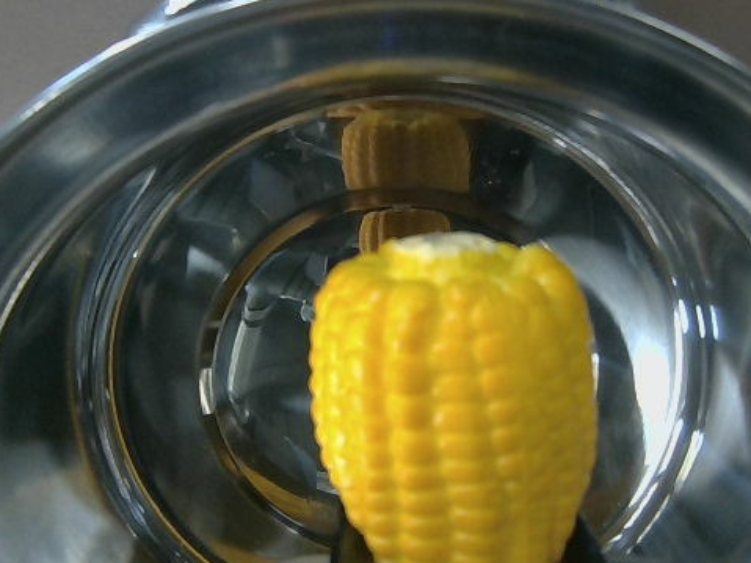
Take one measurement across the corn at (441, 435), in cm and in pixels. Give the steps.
Physical size: about 4.8 cm
Endpoints: (317, 435), (594, 435)
Size in pixels = 594 - 317 = 277 px
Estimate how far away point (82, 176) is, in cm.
14.5
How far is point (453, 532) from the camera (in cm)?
11.7
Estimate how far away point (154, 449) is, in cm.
23.9
